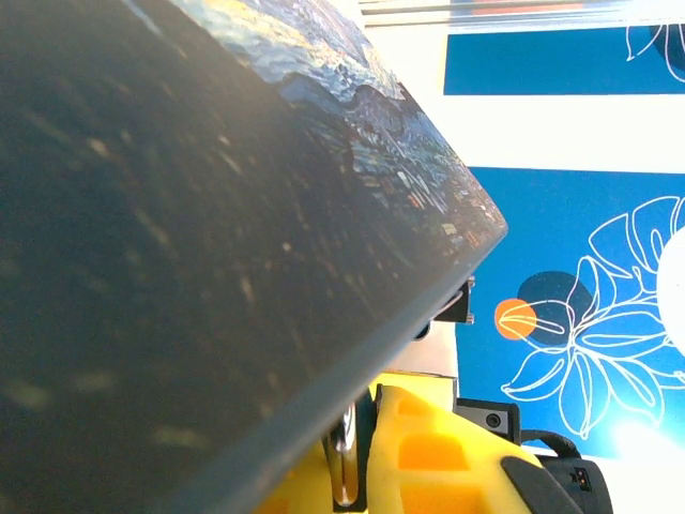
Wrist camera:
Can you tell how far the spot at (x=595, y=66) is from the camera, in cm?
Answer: 61.9 cm
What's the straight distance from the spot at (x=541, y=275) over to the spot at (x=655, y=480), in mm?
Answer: 320 mm
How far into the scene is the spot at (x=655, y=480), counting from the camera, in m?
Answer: 0.584 m
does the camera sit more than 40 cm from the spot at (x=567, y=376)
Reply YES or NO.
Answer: YES
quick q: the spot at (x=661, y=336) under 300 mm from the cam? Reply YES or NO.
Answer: NO
